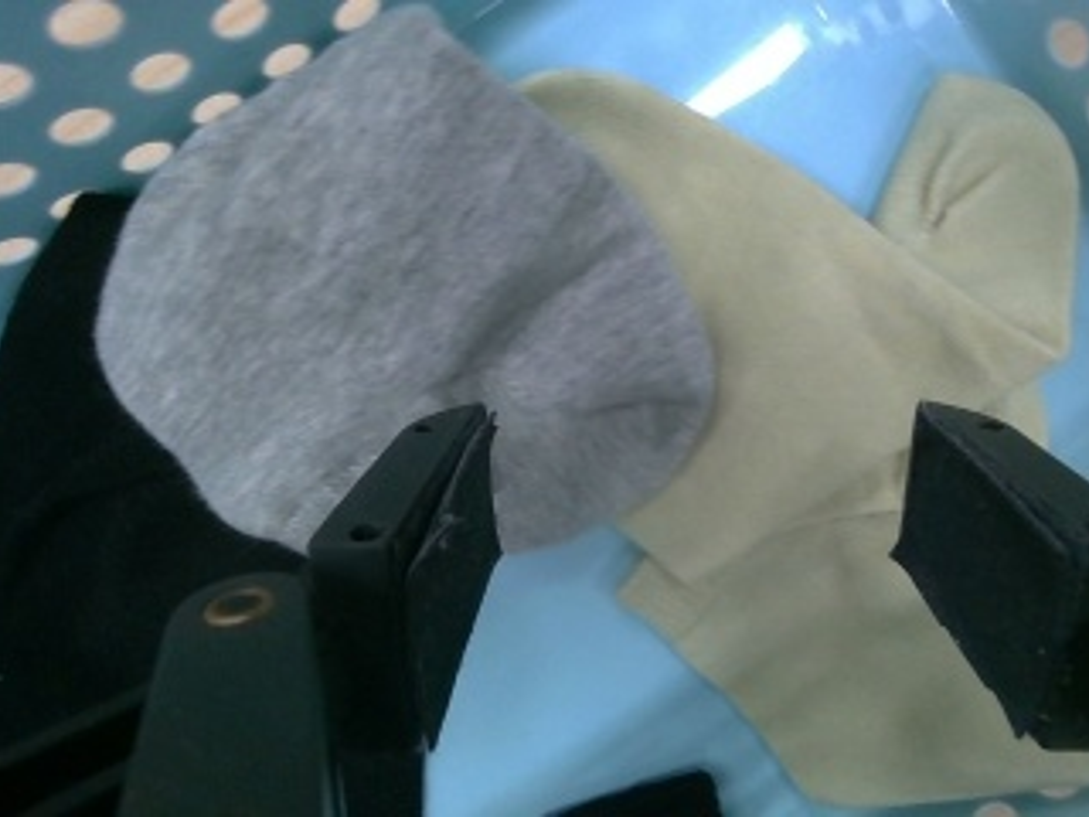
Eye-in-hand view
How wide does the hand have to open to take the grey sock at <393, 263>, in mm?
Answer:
81 millimetres.
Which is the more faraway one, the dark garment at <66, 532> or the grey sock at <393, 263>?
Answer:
The dark garment.
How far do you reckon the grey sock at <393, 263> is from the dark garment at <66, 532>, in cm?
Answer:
10 centimetres.
